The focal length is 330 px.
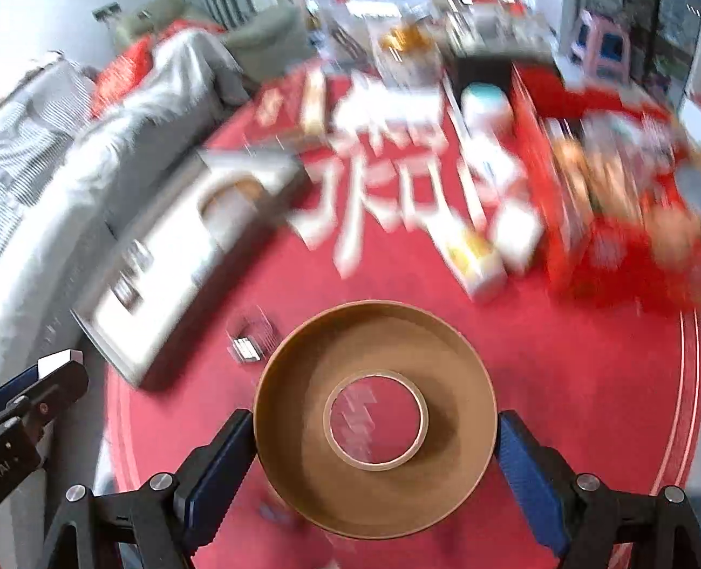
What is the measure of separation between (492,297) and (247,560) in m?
0.275

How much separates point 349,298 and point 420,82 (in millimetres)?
401

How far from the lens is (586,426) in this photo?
172 millimetres

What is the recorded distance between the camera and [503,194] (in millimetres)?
292

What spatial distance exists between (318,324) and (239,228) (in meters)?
0.221

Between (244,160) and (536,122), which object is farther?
(244,160)

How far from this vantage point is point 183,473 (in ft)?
0.220

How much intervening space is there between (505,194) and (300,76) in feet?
1.632

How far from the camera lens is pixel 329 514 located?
0.089 metres

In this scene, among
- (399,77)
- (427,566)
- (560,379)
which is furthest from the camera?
(399,77)

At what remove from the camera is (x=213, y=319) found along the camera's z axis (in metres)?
0.290

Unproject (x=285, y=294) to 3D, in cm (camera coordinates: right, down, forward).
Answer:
(-5.7, 0.8, 28.7)

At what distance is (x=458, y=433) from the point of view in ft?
0.321

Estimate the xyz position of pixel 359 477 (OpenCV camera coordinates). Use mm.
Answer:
(2, 63, 96)

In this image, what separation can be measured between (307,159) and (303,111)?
10.9 centimetres

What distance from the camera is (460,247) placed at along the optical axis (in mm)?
238

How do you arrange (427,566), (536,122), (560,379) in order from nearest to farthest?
(427,566)
(560,379)
(536,122)

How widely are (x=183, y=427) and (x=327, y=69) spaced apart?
697mm

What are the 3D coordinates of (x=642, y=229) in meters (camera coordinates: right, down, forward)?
(0.262, -0.061, 0.213)

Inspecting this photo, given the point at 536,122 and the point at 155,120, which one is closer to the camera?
the point at 536,122

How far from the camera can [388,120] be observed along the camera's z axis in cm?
42.1

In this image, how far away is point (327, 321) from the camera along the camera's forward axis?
0.114 meters

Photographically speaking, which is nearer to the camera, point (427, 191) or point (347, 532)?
point (347, 532)
